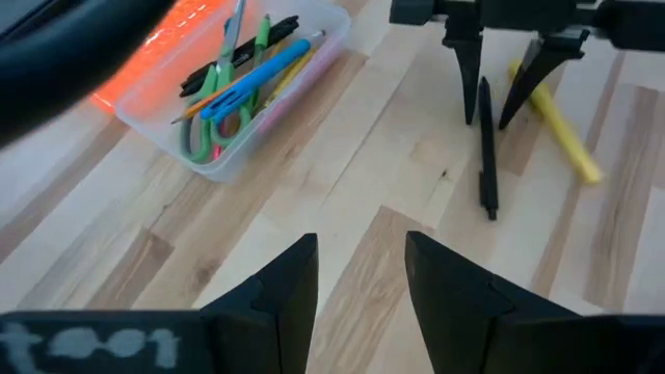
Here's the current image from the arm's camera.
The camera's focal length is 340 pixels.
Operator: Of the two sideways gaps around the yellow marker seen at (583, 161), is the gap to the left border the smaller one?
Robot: no
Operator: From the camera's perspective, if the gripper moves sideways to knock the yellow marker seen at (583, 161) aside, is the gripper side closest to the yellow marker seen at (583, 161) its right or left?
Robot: right
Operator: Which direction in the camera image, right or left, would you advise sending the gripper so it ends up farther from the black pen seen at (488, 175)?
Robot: left
